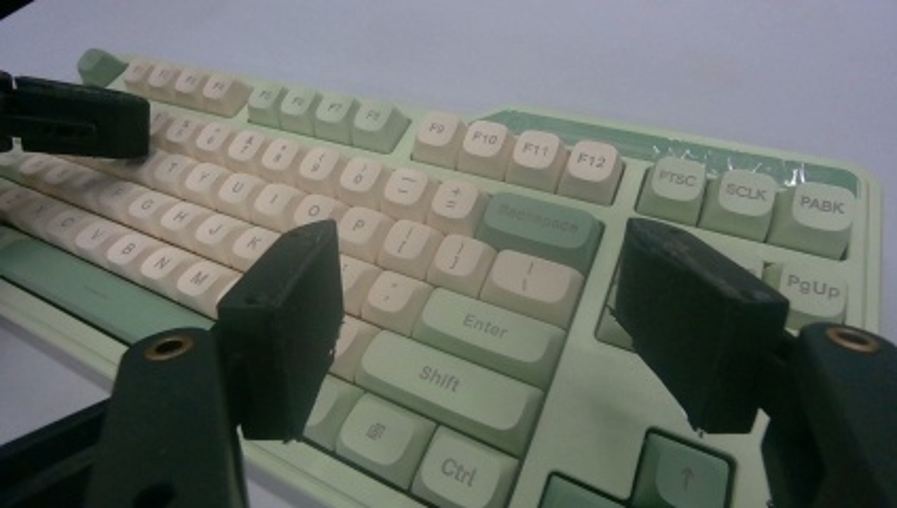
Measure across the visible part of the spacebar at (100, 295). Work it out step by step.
Actual span: about 1.8 cm
Endpoints: (88, 322), (111, 274)
Apparent span = sqrt((111 - 88)^2 + (322 - 274)^2) = 53 px
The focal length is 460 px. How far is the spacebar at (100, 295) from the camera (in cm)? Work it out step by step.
Depth = focal length * actual span / apparent span = 460 * 1.8 / 53 = 15.6 cm
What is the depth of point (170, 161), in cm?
19.2
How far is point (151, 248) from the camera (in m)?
0.167
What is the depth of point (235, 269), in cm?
16.1
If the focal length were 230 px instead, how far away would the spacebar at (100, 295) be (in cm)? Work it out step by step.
Depth = focal length * actual span / apparent span = 230 * 1.8 / 53 = 7.8 cm
